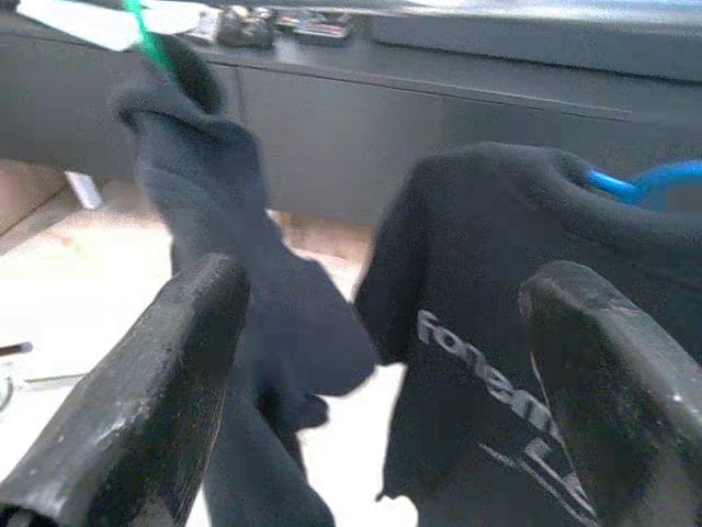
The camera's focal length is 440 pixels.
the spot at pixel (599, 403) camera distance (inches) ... 2.8
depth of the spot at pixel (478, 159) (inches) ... 10.3
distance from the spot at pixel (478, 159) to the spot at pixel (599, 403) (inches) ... 8.4
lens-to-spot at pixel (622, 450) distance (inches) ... 2.6
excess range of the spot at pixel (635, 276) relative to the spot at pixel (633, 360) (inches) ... 5.5
